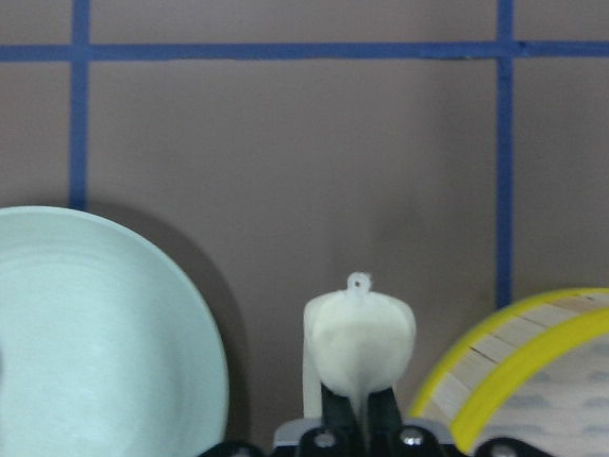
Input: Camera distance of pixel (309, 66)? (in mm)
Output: Looks like 282 mm.
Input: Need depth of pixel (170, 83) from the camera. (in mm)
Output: Estimated at 279 mm.
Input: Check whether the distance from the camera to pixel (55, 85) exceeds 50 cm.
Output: No
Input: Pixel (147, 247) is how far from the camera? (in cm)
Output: Around 25.1 cm.
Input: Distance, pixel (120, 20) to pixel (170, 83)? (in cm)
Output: roughly 4.5 cm
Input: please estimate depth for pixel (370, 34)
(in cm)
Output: 28.3 cm from the camera.
